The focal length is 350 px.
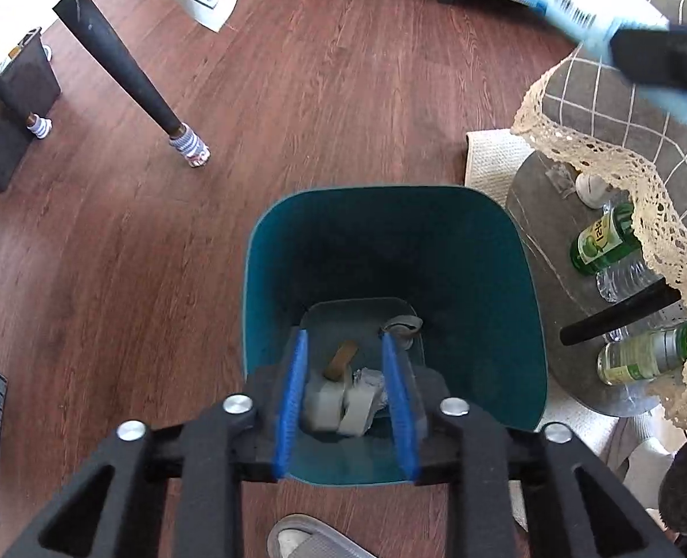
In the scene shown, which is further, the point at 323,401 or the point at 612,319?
the point at 323,401

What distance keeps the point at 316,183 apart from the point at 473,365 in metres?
0.405

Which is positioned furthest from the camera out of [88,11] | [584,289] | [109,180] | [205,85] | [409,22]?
[409,22]

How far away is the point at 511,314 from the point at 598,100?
0.200 meters

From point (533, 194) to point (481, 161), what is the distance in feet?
0.526

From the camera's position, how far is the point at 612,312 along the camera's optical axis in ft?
0.999

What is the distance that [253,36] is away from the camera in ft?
2.422

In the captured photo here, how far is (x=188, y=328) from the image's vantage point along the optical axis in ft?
1.682

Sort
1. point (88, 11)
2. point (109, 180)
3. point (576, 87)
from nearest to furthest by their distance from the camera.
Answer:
point (576, 87)
point (88, 11)
point (109, 180)

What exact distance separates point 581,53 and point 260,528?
26.96 inches

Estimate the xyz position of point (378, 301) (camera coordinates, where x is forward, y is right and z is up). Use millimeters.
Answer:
(538, 53, -34)

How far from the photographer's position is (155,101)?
1.407ft

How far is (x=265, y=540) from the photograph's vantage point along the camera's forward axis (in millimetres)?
418

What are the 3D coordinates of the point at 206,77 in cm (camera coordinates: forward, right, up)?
(68.2, -32.3, 46.4)

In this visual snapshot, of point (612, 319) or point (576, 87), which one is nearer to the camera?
point (576, 87)

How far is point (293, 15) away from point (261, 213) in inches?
25.62

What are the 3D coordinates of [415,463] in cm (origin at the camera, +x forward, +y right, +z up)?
(6.8, 1.5, -4.0)

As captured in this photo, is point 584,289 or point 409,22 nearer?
point 584,289

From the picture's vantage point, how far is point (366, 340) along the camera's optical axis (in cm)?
52.0

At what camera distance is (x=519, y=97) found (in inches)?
28.24

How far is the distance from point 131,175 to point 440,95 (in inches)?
27.04

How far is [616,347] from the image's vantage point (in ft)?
1.236

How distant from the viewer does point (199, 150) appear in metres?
0.575
